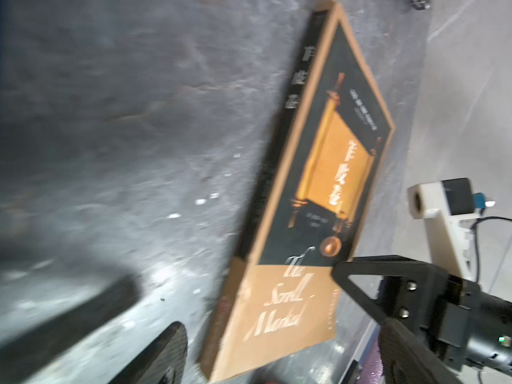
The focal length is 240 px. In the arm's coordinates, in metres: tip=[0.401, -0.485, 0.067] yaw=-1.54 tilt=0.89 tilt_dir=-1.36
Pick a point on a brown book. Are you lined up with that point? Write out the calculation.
Brown book: at (275, 309)
Going straight down, the gripper lands at: (209, 287)
Gap right in the image ≈ 0.039 m
Gap up in the image ≈ -0.033 m
Image right, in the arm's axes = (cos(yaw), sin(yaw)) = (cos(-1.54), sin(-1.54)) = (0.031, -1.000)
Image up, in the arm's axes = (-sin(yaw), cos(yaw)) = (1.000, 0.031)
Move = gap right × image right + gap up × image up = 0.039 × (0.031, -1.000) + (-0.033) × (1.000, 0.031) = (-0.032, -0.040) m
New position = tip + move = (0.401, -0.485) + (-0.032, -0.040) = (0.369, -0.525) m
Distance to move = √((-0.032)² + (-0.040)²) = 0.051 m
Lined up (within 0.02 m)? 0.051 ≥ 0.02, so no
